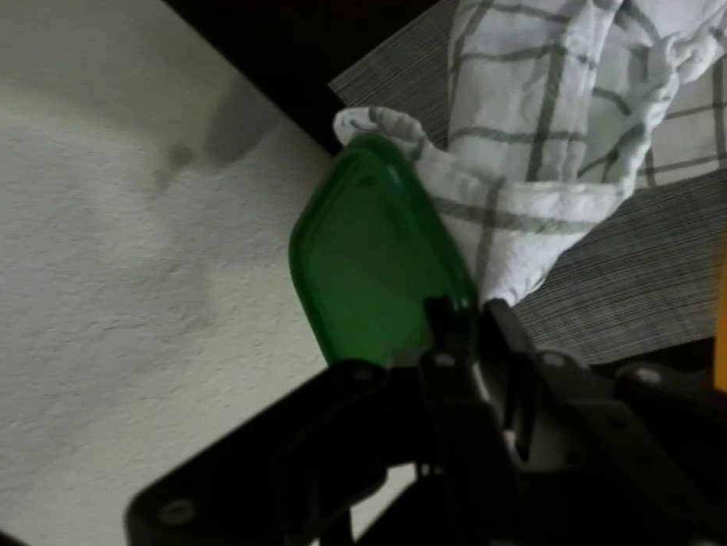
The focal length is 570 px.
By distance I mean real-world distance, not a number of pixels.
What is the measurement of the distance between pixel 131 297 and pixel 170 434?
83 millimetres

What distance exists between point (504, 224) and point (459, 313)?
0.098 ft

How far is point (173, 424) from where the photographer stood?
12.83 inches

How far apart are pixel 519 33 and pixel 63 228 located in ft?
0.88

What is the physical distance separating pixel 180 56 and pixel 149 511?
1.407 ft

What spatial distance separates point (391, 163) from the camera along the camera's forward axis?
0.584 feet

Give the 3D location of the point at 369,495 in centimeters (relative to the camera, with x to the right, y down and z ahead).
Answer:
(0.1, 4.7, 12.0)

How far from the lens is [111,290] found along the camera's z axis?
13.03 inches

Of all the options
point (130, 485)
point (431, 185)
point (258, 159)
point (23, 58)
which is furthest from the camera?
point (258, 159)

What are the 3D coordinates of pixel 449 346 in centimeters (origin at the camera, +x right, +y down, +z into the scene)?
(2.1, 1.8, 13.7)

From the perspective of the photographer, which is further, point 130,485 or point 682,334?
point 682,334

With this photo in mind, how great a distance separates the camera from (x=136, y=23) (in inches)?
17.08

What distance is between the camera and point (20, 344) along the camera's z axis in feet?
0.95

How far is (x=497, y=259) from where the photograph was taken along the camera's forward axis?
0.17 meters

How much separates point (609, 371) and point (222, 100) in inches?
15.98

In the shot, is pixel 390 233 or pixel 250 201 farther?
pixel 250 201

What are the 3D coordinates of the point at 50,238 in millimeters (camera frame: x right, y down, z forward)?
(-177, -19, 322)

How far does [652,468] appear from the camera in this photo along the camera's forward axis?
0.09 m

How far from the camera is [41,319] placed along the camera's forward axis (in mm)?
301

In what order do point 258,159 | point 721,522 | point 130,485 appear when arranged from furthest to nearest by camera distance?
1. point 258,159
2. point 130,485
3. point 721,522

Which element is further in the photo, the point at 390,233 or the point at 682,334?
the point at 682,334

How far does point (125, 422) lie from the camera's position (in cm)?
30.9

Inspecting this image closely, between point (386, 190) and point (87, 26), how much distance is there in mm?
340
